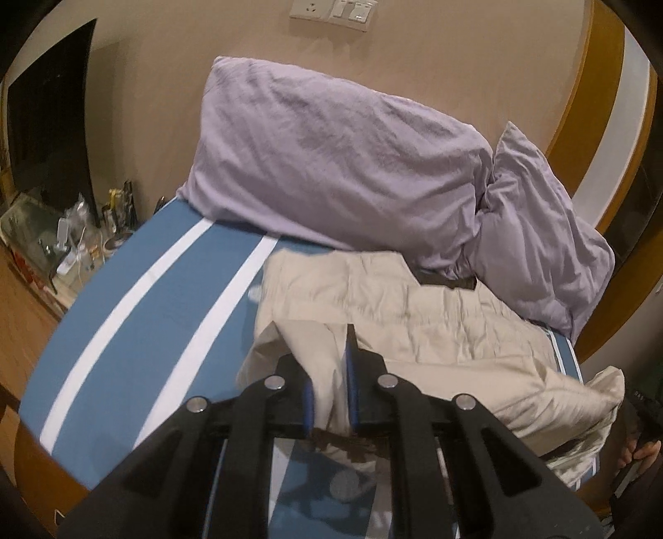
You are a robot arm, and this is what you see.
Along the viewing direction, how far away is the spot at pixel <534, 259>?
43.1 cm
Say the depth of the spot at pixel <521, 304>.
49.5 cm
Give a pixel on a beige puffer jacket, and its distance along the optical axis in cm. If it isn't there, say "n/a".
<414, 328>, 33.3 cm
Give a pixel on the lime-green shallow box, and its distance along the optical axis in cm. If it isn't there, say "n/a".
n/a
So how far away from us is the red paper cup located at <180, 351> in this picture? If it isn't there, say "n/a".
n/a
